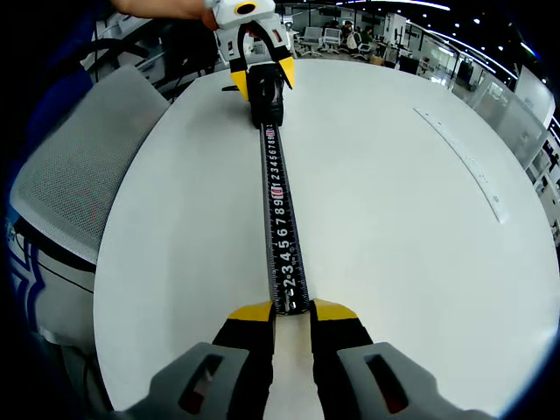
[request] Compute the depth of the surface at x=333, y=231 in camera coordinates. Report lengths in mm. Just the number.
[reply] 158
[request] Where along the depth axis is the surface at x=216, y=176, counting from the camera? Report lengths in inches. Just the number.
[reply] 7.8
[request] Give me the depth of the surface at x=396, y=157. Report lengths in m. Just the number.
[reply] 0.207
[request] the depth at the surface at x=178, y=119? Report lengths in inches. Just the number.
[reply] 11.7
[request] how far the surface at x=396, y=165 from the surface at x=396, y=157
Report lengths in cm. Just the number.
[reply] 1.9
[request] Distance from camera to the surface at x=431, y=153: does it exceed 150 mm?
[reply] Yes.
